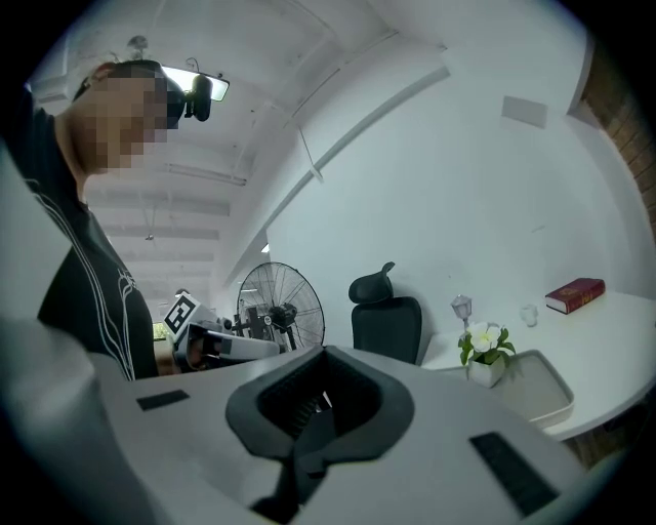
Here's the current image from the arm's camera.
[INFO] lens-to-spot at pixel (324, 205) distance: 43.9 inches.
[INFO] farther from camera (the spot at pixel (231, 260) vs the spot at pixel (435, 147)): The spot at pixel (231, 260).
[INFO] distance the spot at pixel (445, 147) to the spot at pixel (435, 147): 2.1 inches.
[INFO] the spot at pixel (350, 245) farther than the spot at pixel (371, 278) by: 9.5 inches.
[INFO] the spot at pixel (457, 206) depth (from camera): 22.1 inches.
